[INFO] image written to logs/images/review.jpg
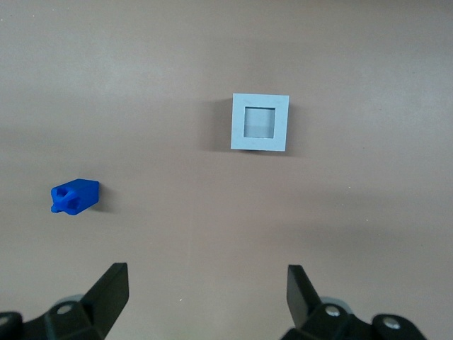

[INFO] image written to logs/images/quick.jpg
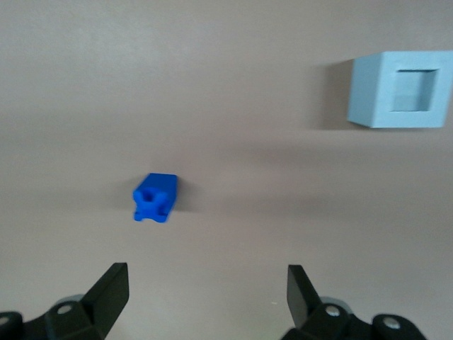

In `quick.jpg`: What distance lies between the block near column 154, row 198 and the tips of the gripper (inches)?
9.1 inches
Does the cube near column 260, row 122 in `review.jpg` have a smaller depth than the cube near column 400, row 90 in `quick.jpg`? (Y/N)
N
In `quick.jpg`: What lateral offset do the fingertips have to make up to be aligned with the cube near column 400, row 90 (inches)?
right by 8.9 inches
